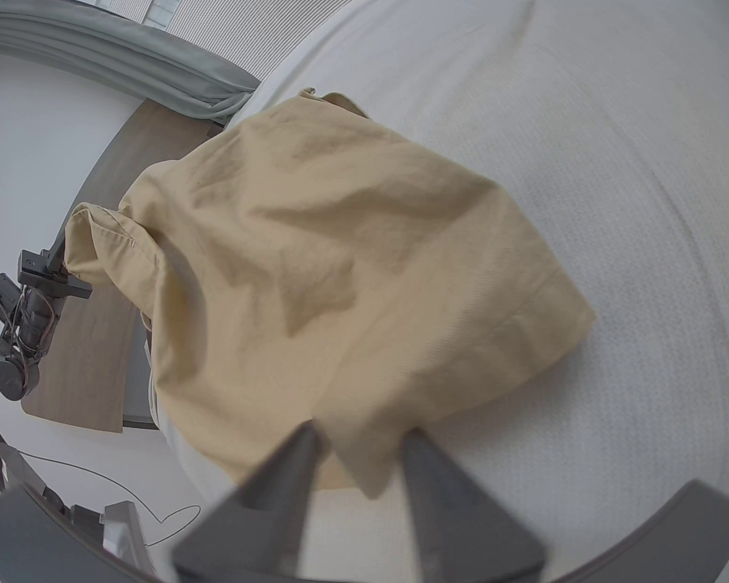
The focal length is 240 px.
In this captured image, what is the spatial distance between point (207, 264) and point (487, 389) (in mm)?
174

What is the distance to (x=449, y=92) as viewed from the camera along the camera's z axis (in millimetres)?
130

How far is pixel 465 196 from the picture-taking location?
84mm

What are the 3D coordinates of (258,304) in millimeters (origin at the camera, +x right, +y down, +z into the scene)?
(-55, 7, 118)

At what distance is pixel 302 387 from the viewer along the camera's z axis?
10.4 centimetres

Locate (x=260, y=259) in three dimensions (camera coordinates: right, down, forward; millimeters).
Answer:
(-49, -15, 109)

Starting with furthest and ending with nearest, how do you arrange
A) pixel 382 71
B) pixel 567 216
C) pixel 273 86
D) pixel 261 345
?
pixel 273 86 → pixel 382 71 → pixel 261 345 → pixel 567 216

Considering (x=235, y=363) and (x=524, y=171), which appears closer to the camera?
(x=524, y=171)

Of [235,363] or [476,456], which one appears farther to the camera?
[235,363]

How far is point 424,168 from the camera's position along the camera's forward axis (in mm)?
87

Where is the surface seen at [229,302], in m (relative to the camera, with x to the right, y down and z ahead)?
(-0.079, 0.006, 0.131)

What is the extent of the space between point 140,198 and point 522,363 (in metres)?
0.30

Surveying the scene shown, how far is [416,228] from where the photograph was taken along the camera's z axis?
9.4 centimetres

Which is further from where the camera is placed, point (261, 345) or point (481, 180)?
point (261, 345)

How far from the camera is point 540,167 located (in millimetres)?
87

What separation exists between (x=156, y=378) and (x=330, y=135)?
16.9cm

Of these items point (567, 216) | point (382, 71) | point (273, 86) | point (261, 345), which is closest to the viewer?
point (567, 216)

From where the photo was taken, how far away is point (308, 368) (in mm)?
107

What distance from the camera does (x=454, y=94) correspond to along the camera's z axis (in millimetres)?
127

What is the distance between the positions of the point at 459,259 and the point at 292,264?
0.226ft

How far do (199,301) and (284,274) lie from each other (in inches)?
3.66

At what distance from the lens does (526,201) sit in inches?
3.53
